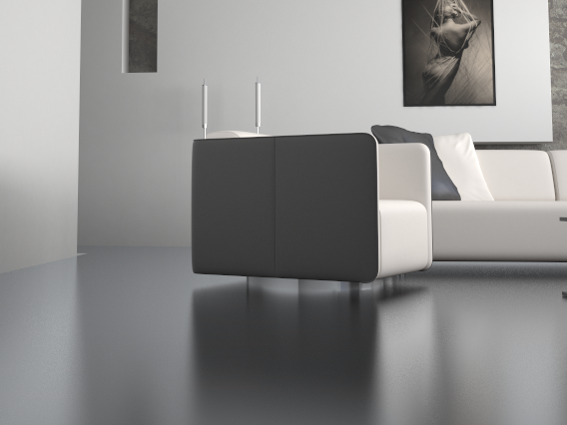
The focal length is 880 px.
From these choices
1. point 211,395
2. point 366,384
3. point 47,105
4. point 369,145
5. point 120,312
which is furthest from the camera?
point 47,105

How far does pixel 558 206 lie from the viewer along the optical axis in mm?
4927

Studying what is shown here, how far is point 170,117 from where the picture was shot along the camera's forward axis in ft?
24.3

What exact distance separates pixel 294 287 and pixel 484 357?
1.71 m

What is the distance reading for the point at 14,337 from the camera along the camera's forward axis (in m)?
2.40

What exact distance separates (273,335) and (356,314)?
0.56 metres

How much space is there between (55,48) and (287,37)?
2.51 metres

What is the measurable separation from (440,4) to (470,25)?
11.8 inches

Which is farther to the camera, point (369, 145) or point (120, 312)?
point (369, 145)

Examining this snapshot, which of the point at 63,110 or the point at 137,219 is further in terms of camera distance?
the point at 137,219

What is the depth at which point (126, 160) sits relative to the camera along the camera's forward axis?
7426mm

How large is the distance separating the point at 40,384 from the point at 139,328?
0.81 m

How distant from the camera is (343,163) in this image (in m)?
3.68

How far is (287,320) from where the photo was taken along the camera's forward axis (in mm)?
2830

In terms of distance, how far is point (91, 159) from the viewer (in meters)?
7.44

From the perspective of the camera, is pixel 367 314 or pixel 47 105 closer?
pixel 367 314

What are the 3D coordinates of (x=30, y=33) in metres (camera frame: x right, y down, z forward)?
(-1.46, -1.03, 4.90)

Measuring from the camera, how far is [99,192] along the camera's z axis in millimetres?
7435

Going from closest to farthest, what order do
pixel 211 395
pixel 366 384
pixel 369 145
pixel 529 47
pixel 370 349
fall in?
pixel 211 395
pixel 366 384
pixel 370 349
pixel 369 145
pixel 529 47

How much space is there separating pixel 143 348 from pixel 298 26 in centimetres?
549

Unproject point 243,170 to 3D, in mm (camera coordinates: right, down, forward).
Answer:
(-179, -188, 3889)

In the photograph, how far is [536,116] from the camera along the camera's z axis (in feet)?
24.1

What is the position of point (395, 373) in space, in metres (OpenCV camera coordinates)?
(0.24, 0.35, 1.99)
